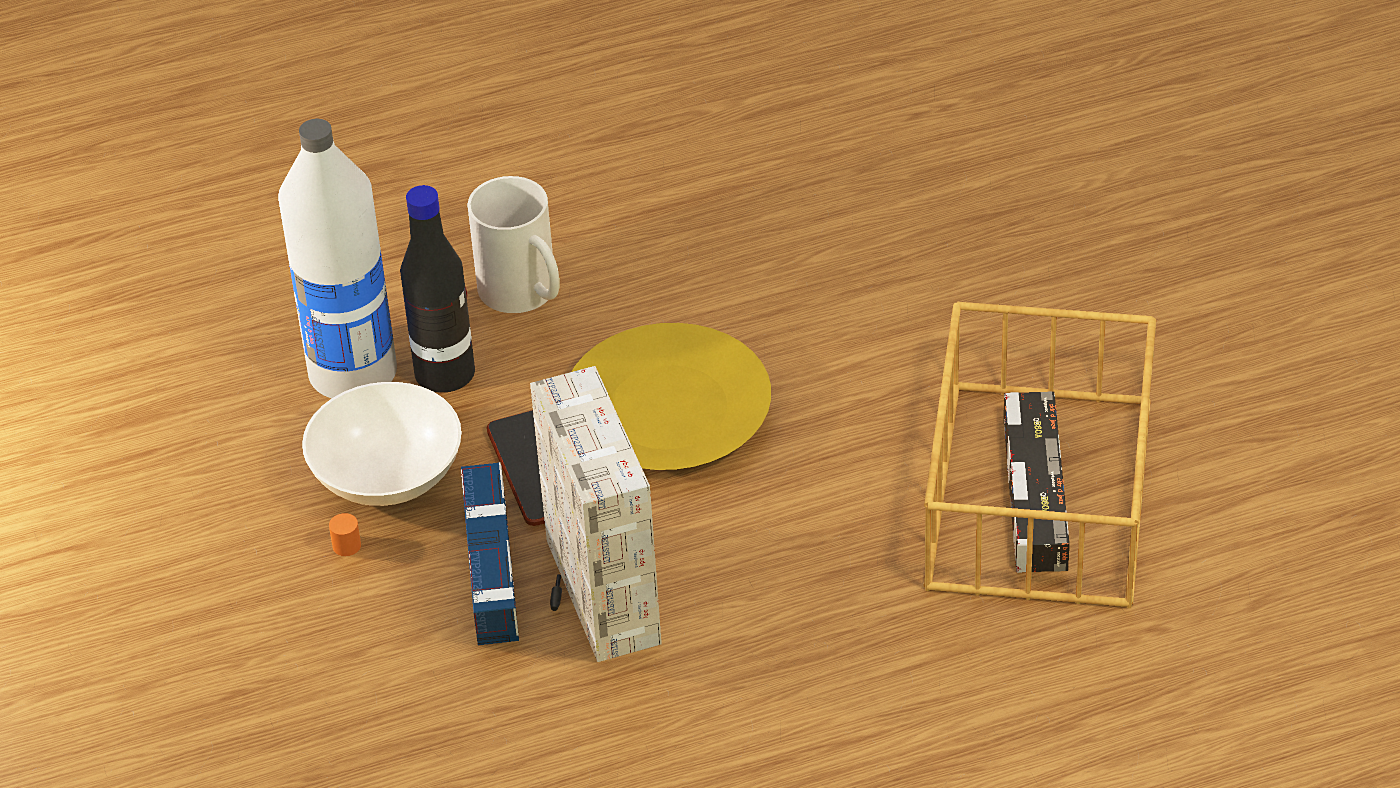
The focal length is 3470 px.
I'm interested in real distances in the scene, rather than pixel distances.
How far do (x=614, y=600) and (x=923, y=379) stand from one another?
0.458 metres

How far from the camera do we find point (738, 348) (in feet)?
11.124

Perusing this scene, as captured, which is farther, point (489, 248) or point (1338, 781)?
point (489, 248)

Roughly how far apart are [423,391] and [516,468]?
11.9 cm

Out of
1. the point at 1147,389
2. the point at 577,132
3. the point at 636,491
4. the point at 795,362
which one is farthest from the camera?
the point at 577,132

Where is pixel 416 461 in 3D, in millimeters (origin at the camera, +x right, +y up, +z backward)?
(-272, -65, -3320)

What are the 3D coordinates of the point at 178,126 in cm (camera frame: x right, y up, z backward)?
(-55.6, 28.5, -369.3)

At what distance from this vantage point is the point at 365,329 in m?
3.331

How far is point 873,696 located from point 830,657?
0.197 ft

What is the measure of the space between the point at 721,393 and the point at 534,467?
0.203 m

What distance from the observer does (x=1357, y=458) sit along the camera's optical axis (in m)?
3.278

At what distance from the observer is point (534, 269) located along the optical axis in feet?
11.269

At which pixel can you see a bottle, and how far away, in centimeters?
(435,299), 330.3 centimeters

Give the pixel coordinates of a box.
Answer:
[597,513]

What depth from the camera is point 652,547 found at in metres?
3.056

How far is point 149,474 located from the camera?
3328mm

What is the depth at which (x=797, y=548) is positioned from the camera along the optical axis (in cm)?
322.6

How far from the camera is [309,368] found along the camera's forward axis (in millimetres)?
3388

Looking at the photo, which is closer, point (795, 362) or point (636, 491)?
point (636, 491)
